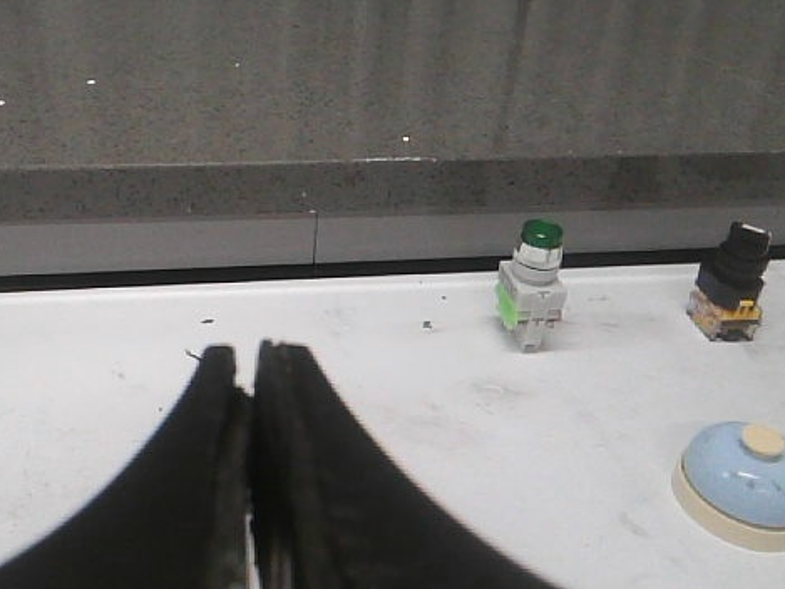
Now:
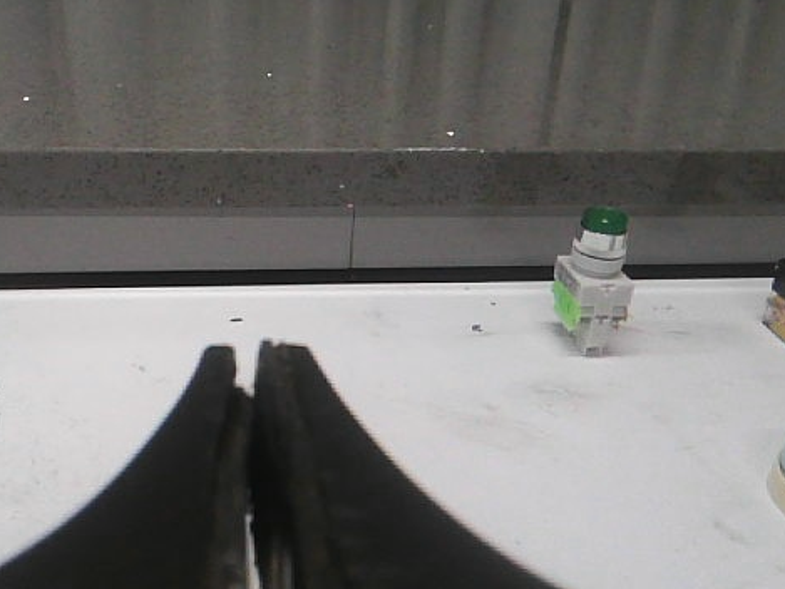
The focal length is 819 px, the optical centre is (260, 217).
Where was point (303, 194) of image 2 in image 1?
[268, 202]
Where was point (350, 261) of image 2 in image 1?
[314, 257]
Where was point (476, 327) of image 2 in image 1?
[426, 323]
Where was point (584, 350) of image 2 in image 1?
[523, 346]
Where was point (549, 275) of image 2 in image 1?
[495, 268]
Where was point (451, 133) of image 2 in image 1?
[406, 138]
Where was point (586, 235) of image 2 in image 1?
[525, 247]
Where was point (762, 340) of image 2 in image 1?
[683, 331]
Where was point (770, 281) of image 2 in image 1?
[696, 269]
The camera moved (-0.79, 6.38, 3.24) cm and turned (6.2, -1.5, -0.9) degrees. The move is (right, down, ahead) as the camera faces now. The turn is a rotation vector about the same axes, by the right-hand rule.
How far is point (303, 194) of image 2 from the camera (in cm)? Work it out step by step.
In image 1: (268, 202)
Lens distortion: small
Without the rotation = (268, 202) rotated by (-6.2, 1.5, 0.9) degrees = (289, 291)
Parallax in y = 291 - 194 = 97 px
Pixels from centre = 291 - 217 = 74 px
Depth = (focal length * move down - pixels from centre * move ahead) / parallax = (819 * 6.38 - 74 * 3.24) / 97 = (5225.22 - 239.76) / 97 = 4985.46 / 97 = 51.4 cm
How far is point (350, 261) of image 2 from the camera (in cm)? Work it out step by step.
In image 1: (314, 257)
Lens distortion: small
Without the rotation = (314, 257) rotated by (-6.2, 1.5, 0.9) degrees = (335, 348)
Parallax in y = 348 - 261 = 87 px
Pixels from centre = 348 - 217 = 131 px
Depth = (focal length * move down - pixels from centre * move ahead) / parallax = (819 * 6.38 - 131 * 3.24) / 87 = (5225.22 - 424.44) / 87 = 4800.78 / 87 = 55.2 cm
